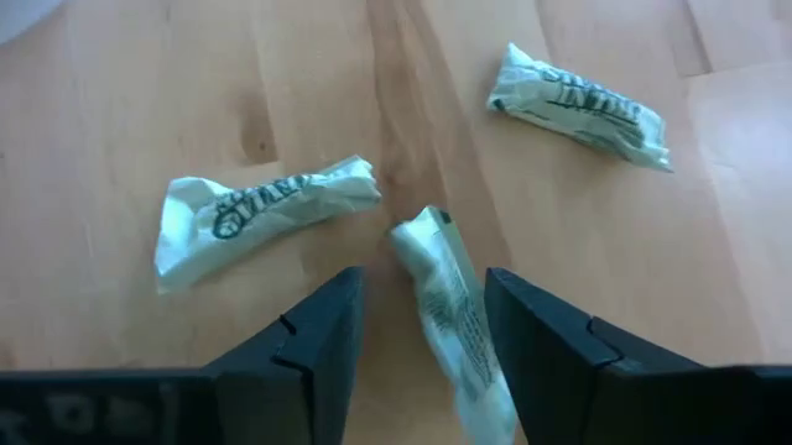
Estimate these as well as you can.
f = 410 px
1. To find the flatter printed wrapper at (x=220, y=220) in a copy of this photo rotated 180 degrees, should you look on the right or left?
A. left B. right
B. right
2. To push the green-and-white wrapper at (x=425, y=239) toward the flatter printed wrapper at (x=220, y=220), which side of the green-and-white wrapper at (x=425, y=239) does my hand go on, left or right, from the camera's view?
A. left B. right
B. right
